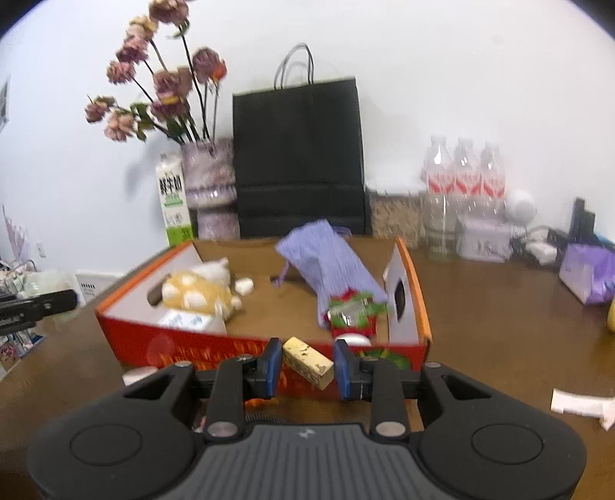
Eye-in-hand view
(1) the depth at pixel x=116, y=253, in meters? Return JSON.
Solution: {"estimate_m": 0.882}
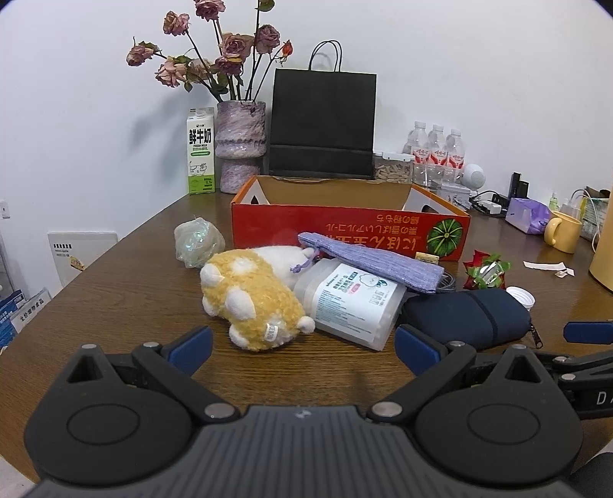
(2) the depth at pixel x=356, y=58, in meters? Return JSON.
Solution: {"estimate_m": 0.660}
